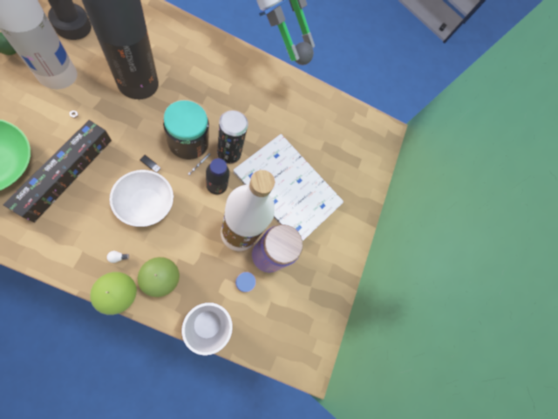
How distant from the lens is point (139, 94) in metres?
0.68

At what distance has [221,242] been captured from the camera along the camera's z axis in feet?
2.13

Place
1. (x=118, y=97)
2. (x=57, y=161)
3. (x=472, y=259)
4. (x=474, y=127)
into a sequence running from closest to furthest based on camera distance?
(x=472, y=259)
(x=474, y=127)
(x=57, y=161)
(x=118, y=97)

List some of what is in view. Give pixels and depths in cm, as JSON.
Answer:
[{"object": "ball", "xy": [304, 53], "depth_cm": 62.7}, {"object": "box", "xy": [58, 172], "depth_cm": 57.8}, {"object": "bottle", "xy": [248, 211], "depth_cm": 44.3}, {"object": "jar", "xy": [187, 129], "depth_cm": 59.7}]

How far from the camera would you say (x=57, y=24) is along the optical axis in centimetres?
66.8

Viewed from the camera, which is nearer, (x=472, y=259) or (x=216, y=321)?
(x=472, y=259)

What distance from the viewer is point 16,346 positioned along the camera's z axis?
106.7 centimetres

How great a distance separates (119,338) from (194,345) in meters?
0.80

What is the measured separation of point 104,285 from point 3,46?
1.742ft

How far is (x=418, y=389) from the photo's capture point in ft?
1.28

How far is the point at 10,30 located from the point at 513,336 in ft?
2.67

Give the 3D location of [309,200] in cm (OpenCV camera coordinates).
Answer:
(6.7, -2.0, 70.4)

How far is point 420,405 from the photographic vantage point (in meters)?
0.38

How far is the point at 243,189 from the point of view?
0.45m

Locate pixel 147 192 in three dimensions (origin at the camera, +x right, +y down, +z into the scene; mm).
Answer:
(-266, -34, 642)

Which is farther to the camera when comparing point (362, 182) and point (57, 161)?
point (362, 182)

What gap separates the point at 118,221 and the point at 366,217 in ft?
1.74

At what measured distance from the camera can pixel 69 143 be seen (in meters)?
0.60
